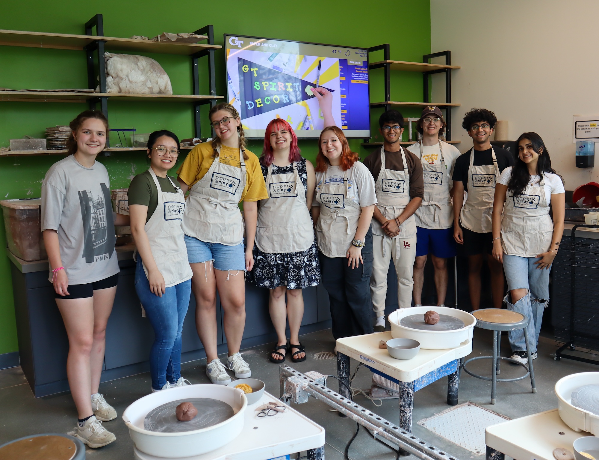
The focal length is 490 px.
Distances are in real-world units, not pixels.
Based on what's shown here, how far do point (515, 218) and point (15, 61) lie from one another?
3371 mm

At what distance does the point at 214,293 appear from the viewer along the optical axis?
296 centimetres

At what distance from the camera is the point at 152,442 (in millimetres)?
1292

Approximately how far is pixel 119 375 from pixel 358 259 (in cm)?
167

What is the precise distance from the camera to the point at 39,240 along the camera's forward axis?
2857mm

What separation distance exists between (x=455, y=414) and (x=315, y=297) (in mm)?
1487

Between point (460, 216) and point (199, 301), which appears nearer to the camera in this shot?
point (199, 301)

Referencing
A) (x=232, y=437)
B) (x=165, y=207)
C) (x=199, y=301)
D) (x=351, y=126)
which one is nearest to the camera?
(x=232, y=437)

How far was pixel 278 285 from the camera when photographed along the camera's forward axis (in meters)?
3.21

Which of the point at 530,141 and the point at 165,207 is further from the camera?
the point at 530,141

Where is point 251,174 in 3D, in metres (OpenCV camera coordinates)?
(-0.29, -0.33, 2.99)

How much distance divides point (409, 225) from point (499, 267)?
2.50 ft

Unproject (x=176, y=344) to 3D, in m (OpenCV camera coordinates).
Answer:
(-0.68, 0.63, 2.71)

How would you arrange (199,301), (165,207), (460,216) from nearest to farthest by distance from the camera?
1. (165,207)
2. (199,301)
3. (460,216)

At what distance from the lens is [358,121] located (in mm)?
4637

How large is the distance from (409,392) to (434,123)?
7.43ft

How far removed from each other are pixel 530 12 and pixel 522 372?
10.3 feet

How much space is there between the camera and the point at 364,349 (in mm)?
2170

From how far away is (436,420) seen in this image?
252 cm

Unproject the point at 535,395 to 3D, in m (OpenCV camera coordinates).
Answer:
(1.32, 0.93, 2.77)

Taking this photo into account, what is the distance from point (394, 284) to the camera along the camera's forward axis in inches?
163

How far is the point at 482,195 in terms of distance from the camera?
3605 mm

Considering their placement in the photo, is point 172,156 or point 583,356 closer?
point 172,156
